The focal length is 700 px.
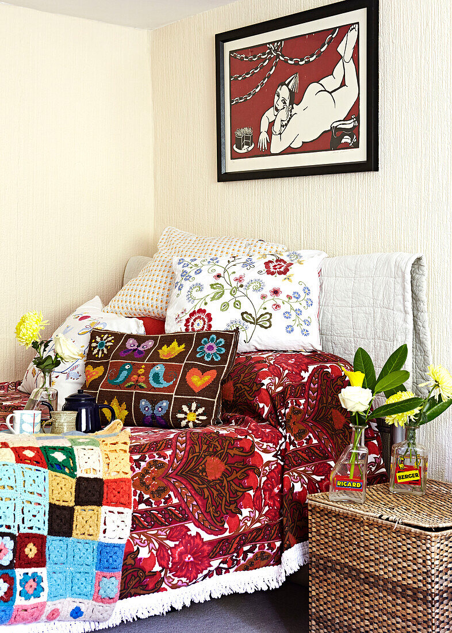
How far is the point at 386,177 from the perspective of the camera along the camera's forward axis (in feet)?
8.27

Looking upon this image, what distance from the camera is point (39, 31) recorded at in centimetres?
315

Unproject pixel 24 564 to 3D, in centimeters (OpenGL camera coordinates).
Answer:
(-44, -55, -155)

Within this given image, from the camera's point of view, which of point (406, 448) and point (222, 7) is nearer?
point (406, 448)

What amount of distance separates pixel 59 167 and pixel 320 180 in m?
1.25

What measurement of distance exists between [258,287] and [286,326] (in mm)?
171

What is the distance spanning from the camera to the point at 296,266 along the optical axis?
2.49 m

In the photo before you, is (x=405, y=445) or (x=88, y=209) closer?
(x=405, y=445)

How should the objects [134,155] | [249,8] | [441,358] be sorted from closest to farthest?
[441,358] < [249,8] < [134,155]

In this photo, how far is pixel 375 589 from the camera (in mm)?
1799

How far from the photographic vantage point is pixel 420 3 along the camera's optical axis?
238cm

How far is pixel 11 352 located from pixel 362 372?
175 centimetres

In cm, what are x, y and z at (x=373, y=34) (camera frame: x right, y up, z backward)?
(52, 100, -250)

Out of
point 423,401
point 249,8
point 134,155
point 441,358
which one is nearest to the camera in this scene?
point 423,401

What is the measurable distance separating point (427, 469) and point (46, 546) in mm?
1198

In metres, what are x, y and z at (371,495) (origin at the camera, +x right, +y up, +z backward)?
(0.41, -0.51, -1.99)

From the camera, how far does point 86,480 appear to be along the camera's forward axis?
65.9 inches

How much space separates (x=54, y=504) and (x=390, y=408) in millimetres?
942

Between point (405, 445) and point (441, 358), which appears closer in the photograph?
point (405, 445)

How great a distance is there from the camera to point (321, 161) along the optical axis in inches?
107

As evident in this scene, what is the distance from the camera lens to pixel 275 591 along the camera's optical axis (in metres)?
2.29

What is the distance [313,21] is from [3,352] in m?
1.90

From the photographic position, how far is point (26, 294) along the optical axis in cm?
318
